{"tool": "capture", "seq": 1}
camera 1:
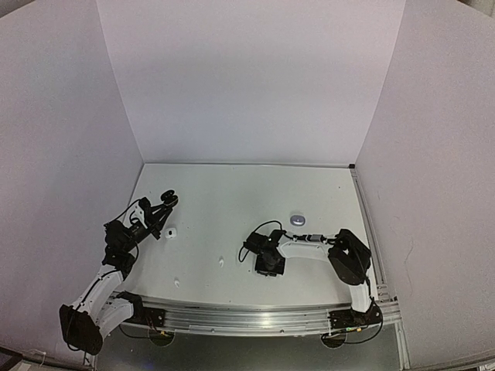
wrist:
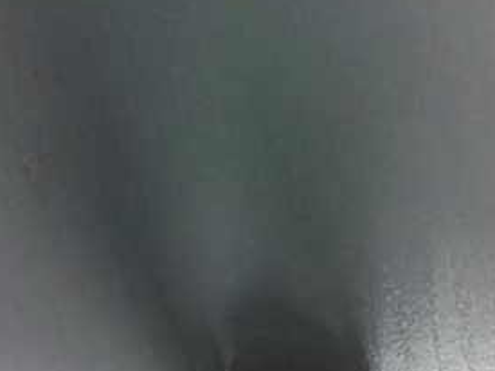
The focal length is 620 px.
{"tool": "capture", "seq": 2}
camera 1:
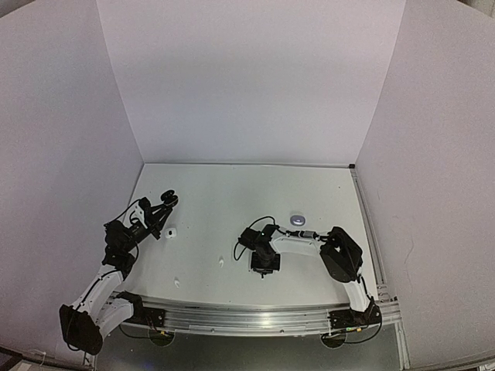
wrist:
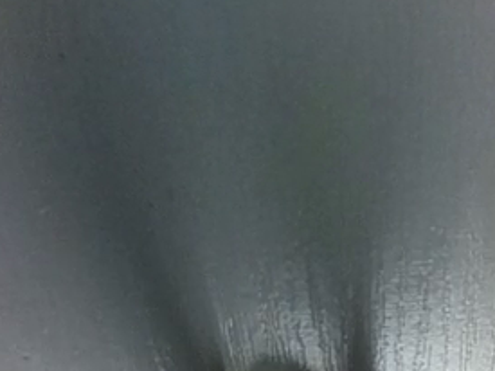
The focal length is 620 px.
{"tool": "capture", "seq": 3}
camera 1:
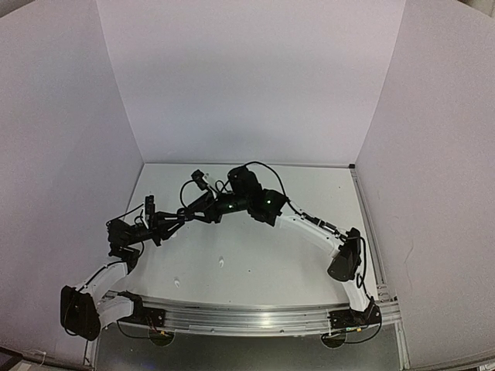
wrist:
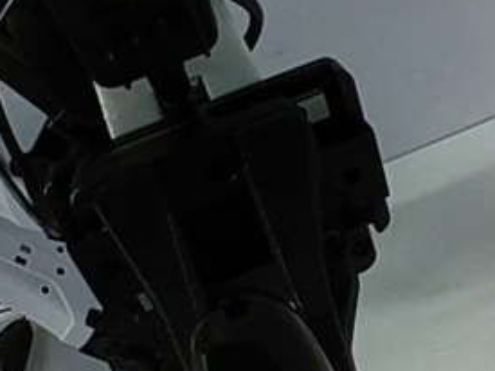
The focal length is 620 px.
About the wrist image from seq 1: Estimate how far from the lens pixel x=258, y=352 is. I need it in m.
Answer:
0.090 metres
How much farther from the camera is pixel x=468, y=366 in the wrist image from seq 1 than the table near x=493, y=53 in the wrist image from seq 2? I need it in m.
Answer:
0.030 metres
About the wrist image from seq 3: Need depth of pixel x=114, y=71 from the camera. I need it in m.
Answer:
0.154 metres
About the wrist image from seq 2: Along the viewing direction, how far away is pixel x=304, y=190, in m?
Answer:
0.070 metres
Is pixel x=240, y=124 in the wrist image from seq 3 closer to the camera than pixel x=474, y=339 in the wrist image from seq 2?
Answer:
no
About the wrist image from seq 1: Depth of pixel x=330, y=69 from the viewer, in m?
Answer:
0.066 metres
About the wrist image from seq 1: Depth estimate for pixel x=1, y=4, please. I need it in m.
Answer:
0.065 metres
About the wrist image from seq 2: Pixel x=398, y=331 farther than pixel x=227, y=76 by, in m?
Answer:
0.021 metres
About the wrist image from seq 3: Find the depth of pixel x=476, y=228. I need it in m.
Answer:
0.502 metres
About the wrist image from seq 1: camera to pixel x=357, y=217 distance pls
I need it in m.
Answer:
0.076 metres
